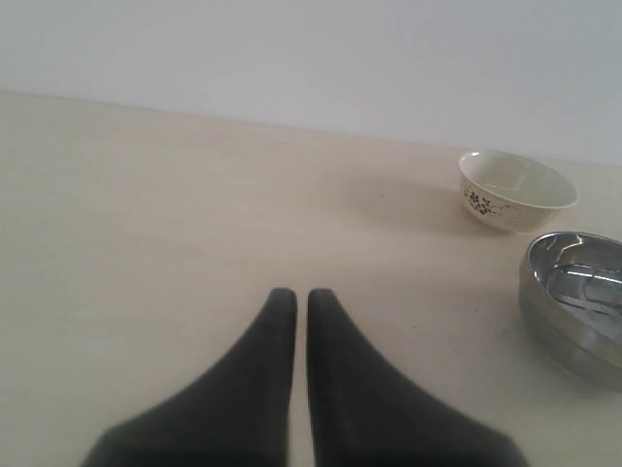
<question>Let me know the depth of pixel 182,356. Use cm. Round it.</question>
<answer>33</answer>
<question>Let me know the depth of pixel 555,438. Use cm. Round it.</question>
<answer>31</answer>
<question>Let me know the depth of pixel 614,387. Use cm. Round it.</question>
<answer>32</answer>
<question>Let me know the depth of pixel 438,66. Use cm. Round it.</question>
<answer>63</answer>
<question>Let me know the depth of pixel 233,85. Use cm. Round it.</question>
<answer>66</answer>
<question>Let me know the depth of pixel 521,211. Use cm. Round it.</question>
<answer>48</answer>
